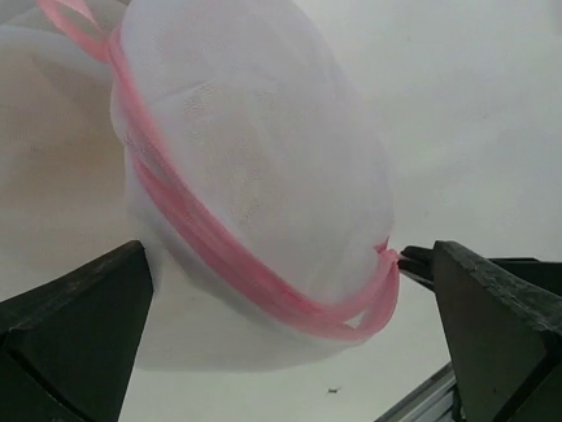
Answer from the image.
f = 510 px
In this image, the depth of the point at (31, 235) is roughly 10.0 in.
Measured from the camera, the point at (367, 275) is 7.8 in away.
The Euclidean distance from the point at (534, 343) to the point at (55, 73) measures 9.0 in.
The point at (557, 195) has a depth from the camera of 23.7 in.
